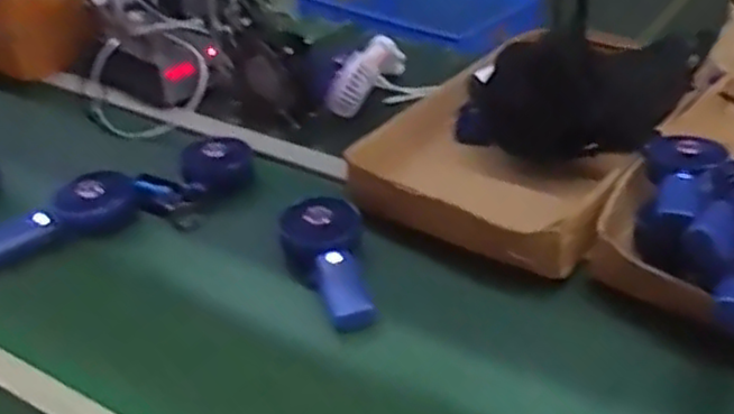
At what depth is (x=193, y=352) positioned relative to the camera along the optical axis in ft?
2.58

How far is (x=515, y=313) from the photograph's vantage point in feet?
2.56

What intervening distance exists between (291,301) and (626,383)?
1.111 feet

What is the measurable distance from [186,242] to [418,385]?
0.31 meters

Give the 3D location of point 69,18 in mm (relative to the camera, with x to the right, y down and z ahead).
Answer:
(-447, -284, 1218)

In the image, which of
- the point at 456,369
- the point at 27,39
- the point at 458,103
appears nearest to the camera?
the point at 456,369

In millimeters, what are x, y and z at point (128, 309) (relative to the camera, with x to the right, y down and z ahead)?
(-248, 107, 826)

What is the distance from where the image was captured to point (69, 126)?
1.12 meters

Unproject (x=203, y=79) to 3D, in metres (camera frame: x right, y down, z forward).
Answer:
(-0.223, -0.176, 1.093)

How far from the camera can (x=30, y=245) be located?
2.815 ft

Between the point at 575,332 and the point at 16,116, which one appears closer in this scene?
the point at 575,332

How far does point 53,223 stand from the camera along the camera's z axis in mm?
868

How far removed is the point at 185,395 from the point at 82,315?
6.03 inches

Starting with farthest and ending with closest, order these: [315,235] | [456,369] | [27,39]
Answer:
[27,39] → [315,235] → [456,369]

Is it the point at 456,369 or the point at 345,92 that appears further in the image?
the point at 345,92

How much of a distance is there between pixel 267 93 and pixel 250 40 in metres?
0.08

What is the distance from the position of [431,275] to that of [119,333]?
12.91 inches

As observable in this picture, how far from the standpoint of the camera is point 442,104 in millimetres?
1054

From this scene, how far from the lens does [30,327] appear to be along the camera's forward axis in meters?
0.84

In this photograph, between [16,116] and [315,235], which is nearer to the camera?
[315,235]

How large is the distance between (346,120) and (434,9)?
52.61 inches

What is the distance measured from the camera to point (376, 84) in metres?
1.11

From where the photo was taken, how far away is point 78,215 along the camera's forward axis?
34.10 inches
